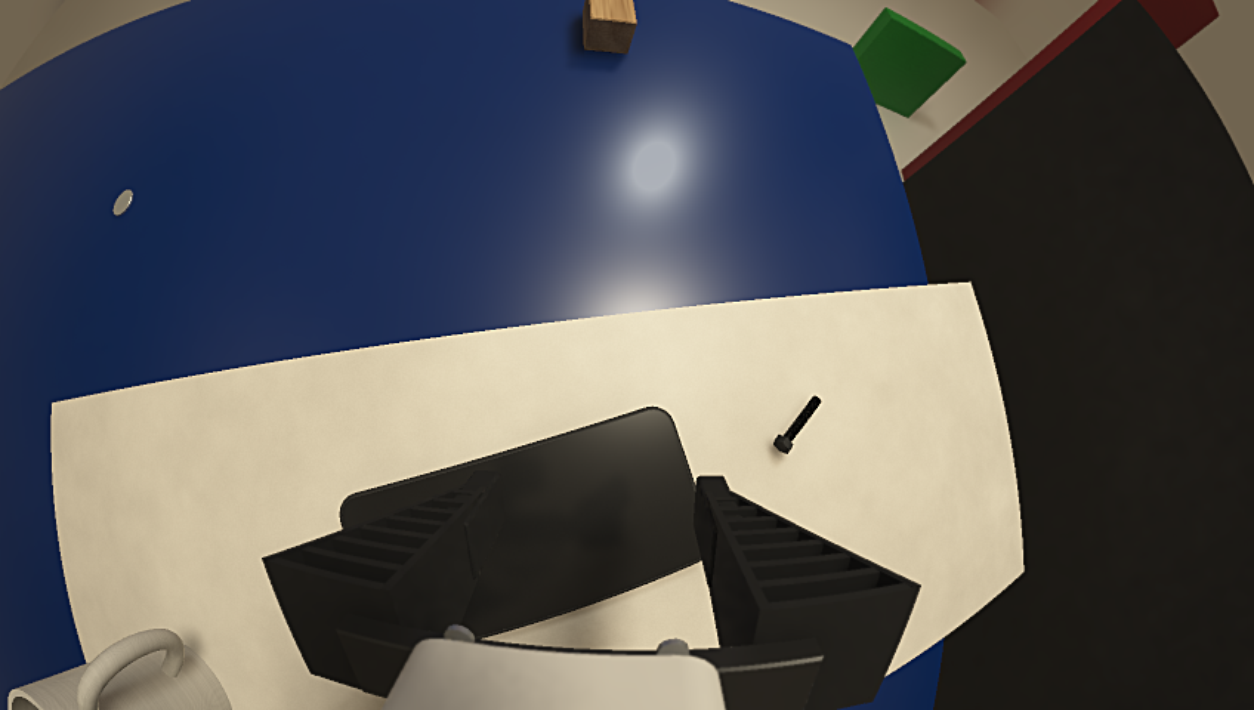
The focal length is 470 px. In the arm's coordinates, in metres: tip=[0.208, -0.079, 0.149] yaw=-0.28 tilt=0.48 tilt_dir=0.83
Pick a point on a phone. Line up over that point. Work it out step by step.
Phone: pixel (568, 518)
Where the gripper would land: (576, 493)
Offset right in the picture ≈ -0.004 m
Offset up in the picture ≈ -0.012 m
Picture right, in the arm's axes = (cos(yaw), sin(yaw)) = (cos(-0.28), sin(-0.28)) = (0.961, -0.276)
Picture up, in the arm's axes = (-sin(yaw), cos(yaw)) = (0.276, 0.961)
Move = offset right × picture right + offset up × picture up = -0.004 × (0.961, -0.276) + (-0.012) × (0.276, 0.961) = (-0.007, -0.010) m
Target = tip + move = (0.208, -0.079) + (-0.007, -0.010) = (0.201, -0.089) m
Length of the move = √((-0.007)² + (-0.010)²) = 0.012 m
Already lined up (within 0.02 m)? 0.012 < 0.02, so yes
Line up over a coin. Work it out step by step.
Coin: pixel (123, 203)
Where the gripper would land: (576, 493)
Offset right in the picture ≈ -0.331 m
Offset up in the picture ≈ 0.149 m
Picture right, in the arm's axes = (cos(yaw), sin(yaw)) = (cos(-0.28), sin(-0.28)) = (0.961, -0.276)
Picture up, in the arm's axes = (-sin(yaw), cos(yaw)) = (0.276, 0.961)
Move = offset right × picture right + offset up × picture up = -0.331 × (0.961, -0.276) + 0.149 × (0.276, 0.961) = (-0.277, 0.235) m
Target = tip + move = (0.208, -0.079) + (-0.277, 0.235) = (-0.069, 0.156) m
Length of the move = √((-0.277)² + 0.235²) = 0.363 m
Already lined up (within 0.02 m)? 0.363 ≥ 0.02, so no
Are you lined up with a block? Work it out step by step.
Block: pixel (608, 25)
Where the gripper would land: (576, 493)
Offset right in the picture ≈ 0.004 m
Offset up in the picture ≈ 0.281 m
Picture right, in the arm's axes = (cos(yaw), sin(yaw)) = (cos(-0.28), sin(-0.28)) = (0.961, -0.276)
Picture up, in the arm's axes = (-sin(yaw), cos(yaw)) = (0.276, 0.961)
Move = offset right × picture right + offset up × picture up = 0.004 × (0.961, -0.276) + 0.281 × (0.276, 0.961) = (0.081, 0.269) m
Target = tip + move = (0.208, -0.079) + (0.081, 0.269) = (0.289, 0.190) m
Length of the move = √(0.081² + 0.269²) = 0.281 m
Lined up (within 0.02 m)? 0.281 ≥ 0.02, so no
